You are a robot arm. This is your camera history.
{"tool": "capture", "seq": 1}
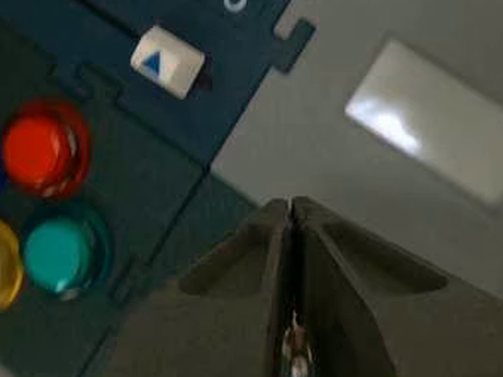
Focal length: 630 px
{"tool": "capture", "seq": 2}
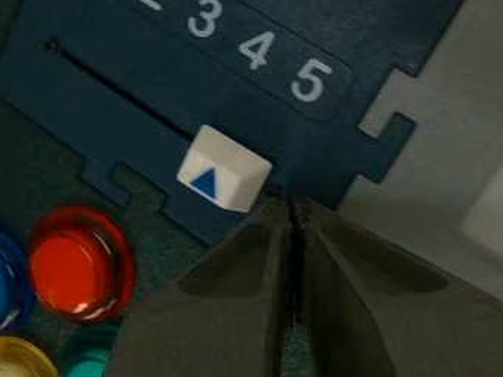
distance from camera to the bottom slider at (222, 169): 13.9 cm
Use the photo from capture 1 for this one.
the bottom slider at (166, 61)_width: 1.9 cm
